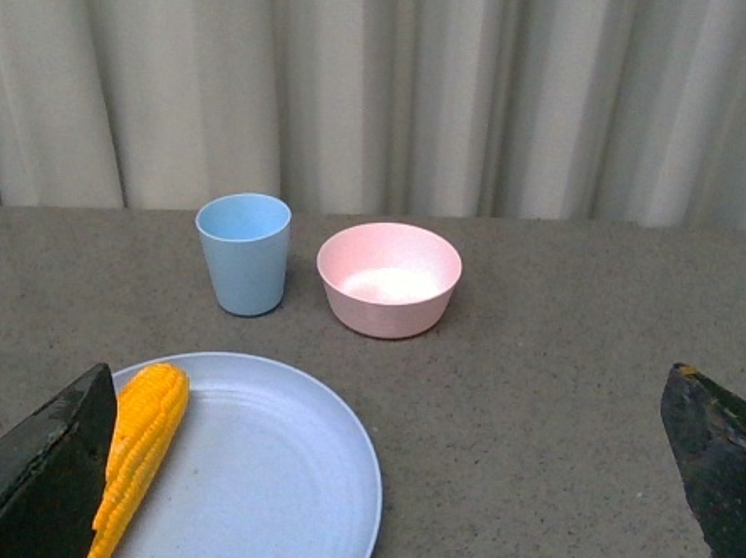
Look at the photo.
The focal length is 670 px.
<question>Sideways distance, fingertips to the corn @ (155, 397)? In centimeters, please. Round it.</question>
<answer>The arm's lateral step to align the jaws with the corn @ (155, 397) is 12 cm to the left.</answer>
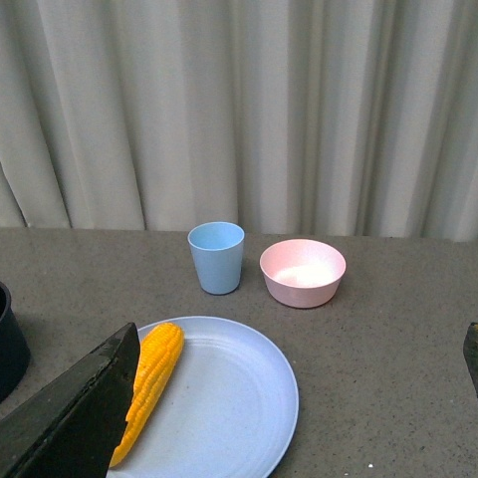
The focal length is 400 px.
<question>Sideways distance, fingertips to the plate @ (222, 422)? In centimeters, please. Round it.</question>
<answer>The arm's lateral step to align the jaws with the plate @ (222, 422) is 5 cm to the left.</answer>
